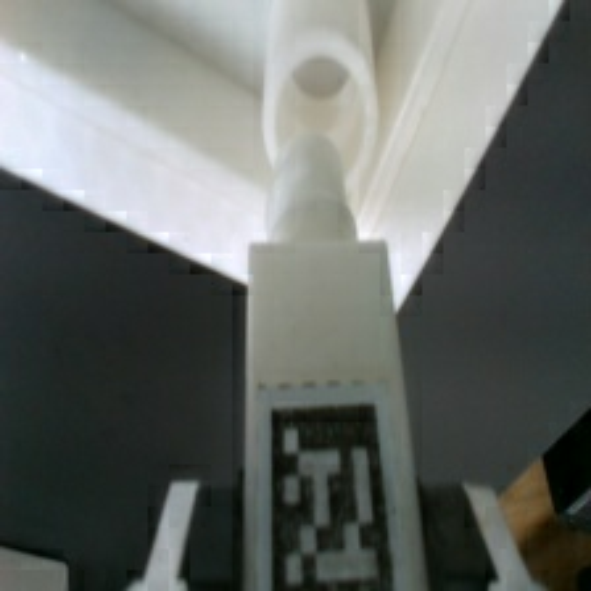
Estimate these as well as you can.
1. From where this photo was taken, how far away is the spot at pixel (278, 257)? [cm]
8.0 cm
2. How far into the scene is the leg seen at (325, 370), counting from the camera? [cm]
7.3 cm
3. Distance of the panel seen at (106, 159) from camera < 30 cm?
yes
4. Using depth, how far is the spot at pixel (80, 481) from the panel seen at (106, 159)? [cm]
19.8 cm
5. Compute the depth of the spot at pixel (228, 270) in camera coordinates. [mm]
144 mm
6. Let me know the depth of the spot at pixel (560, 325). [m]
0.199 m
